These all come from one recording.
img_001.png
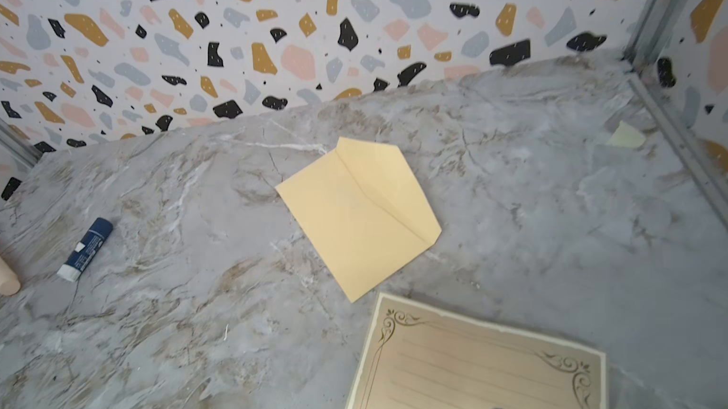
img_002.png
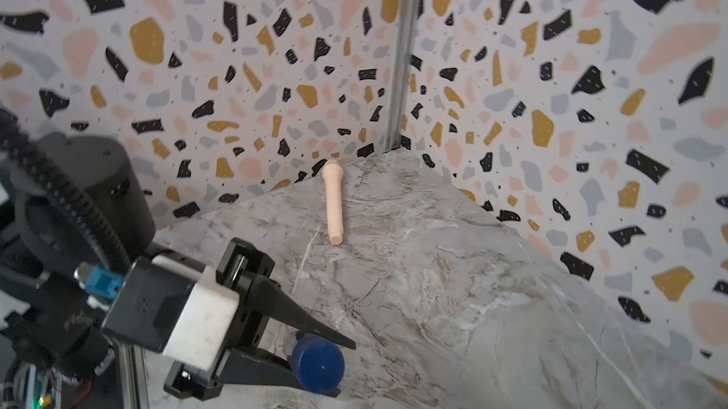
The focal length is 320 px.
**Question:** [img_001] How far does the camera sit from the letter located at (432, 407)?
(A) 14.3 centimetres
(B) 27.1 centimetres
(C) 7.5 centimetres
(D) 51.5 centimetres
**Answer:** (B) 27.1 centimetres

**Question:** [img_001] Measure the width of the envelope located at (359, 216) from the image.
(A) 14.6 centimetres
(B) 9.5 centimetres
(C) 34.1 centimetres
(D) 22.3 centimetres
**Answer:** (A) 14.6 centimetres

